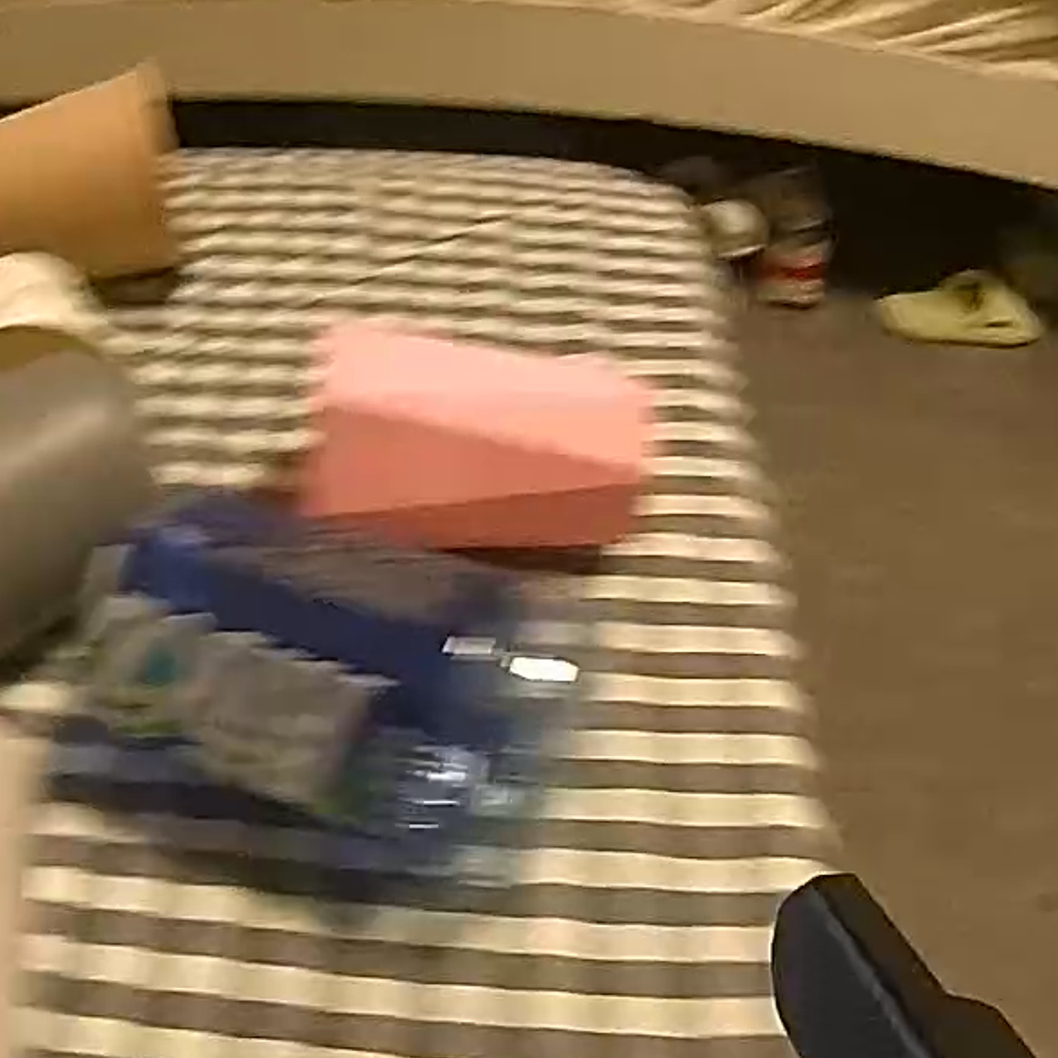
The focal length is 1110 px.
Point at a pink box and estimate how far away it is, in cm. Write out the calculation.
Position in the image: (440, 444)
Opposite edges: (313, 418), (644, 474)
Size in the image = √((644 - 313)² + (474 - 418)²) = 336 px
Actual size ≈ 9.2 cm
Depth = focal length × actual size / size in the image = 1110 × 9.2 / 336 = 30.4 cm
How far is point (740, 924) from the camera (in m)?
0.246
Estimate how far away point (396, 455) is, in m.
0.296
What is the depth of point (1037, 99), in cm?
104.9
